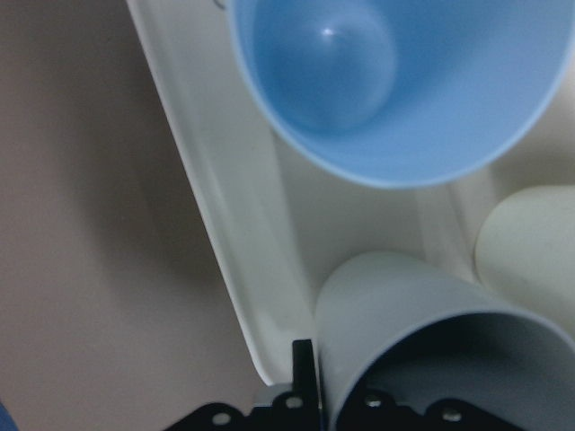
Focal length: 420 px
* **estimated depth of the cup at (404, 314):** 122 mm
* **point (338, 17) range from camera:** 158 mm
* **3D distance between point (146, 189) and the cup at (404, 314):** 109 mm
